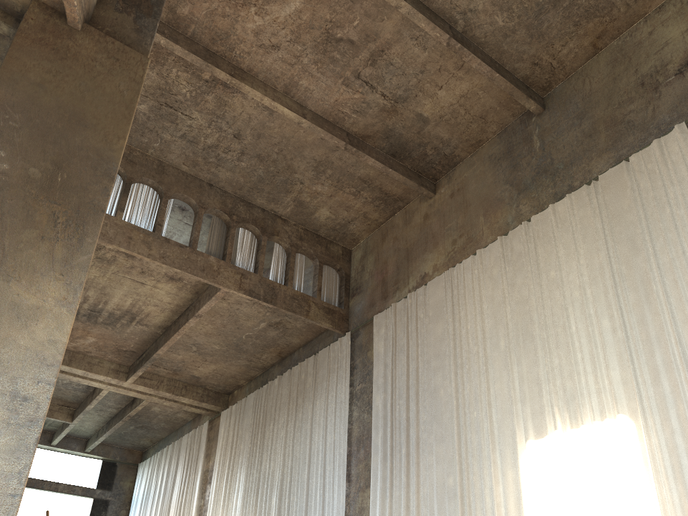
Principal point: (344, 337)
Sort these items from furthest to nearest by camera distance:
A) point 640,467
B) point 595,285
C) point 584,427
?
point 595,285, point 584,427, point 640,467

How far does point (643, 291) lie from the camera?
8733mm

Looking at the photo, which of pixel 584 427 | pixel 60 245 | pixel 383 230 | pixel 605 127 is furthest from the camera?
pixel 383 230

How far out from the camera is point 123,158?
1354 centimetres

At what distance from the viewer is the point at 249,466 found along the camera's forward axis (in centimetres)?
1765

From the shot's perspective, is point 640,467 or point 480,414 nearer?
point 640,467

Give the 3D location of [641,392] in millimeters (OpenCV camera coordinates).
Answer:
(4184, 772, 8310)

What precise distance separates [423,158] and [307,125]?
292cm

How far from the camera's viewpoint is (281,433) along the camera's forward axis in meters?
16.7

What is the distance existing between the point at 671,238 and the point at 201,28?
9.01m

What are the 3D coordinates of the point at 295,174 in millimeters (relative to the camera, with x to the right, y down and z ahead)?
(-1173, -3991, 14412)

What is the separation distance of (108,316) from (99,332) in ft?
3.96

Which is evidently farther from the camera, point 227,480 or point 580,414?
point 227,480

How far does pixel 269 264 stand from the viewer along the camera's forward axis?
21.4 metres

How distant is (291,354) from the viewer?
1809 cm

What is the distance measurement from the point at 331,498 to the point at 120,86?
10.3 meters

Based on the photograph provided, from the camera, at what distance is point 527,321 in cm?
1044

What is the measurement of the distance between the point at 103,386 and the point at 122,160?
28.9ft

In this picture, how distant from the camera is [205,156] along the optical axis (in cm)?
1400

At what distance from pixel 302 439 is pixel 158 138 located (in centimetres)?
818

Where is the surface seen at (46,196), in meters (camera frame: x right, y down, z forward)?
(-2.39, -1.13, 4.73)

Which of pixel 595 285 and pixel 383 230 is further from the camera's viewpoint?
pixel 383 230

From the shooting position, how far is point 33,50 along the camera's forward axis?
16.9ft
